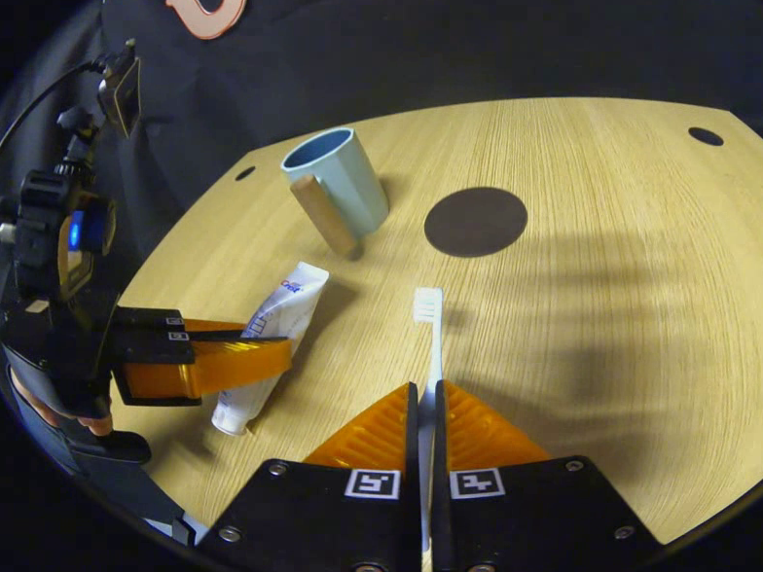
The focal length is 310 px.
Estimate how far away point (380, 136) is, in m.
0.458
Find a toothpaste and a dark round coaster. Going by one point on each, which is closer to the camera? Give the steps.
Toothpaste: at (282, 317), depth ≈ 19.6 cm
Dark round coaster: at (477, 220), depth ≈ 26.6 cm
Comparison: 19.6 < 26.6
Answer: toothpaste
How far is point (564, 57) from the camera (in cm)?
32.0
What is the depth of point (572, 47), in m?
0.297
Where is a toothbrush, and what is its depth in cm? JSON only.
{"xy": [429, 296], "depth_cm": 17.3}
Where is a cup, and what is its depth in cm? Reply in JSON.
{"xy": [334, 181], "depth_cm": 25.2}
